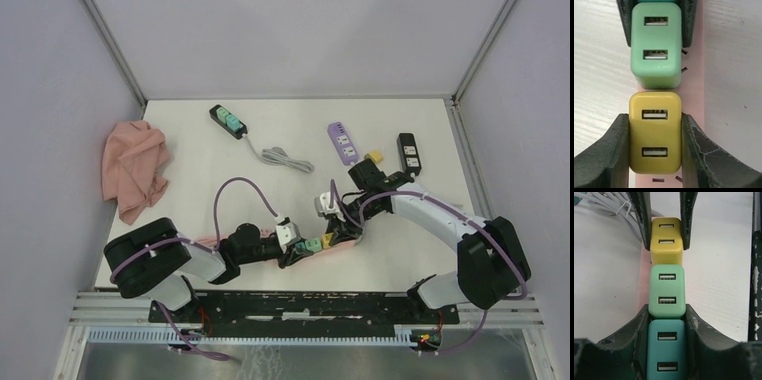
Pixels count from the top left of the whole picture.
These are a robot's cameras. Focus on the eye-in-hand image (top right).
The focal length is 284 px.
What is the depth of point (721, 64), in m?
0.236
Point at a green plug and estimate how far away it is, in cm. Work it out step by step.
Position in the image: (656, 50)
Opposite edges: (631, 46), (681, 46)
Span in the image = 681 - 631 = 50 px
Actual span ≈ 2.6 cm
Depth = focal length × actual span / span in the image = 284 × 2.6 / 50 = 14.8 cm
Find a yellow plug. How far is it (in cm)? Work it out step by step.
Position in the image: (654, 132)
Opposite edges: (655, 91), (655, 173)
Span in the image = 173 - 91 = 82 px
Actual span ≈ 4.0 cm
Depth = focal length × actual span / span in the image = 284 × 4.0 / 82 = 13.9 cm
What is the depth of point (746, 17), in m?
0.235
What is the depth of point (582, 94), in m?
0.247
